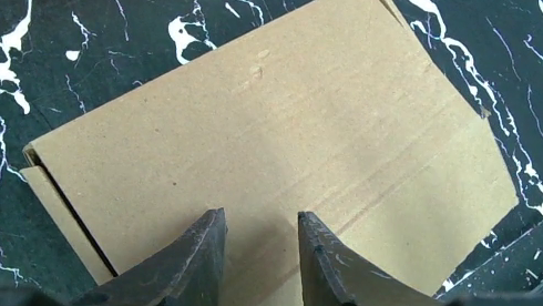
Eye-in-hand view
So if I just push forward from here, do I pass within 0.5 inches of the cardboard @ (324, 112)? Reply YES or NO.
NO
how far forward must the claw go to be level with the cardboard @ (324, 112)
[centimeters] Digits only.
5.4
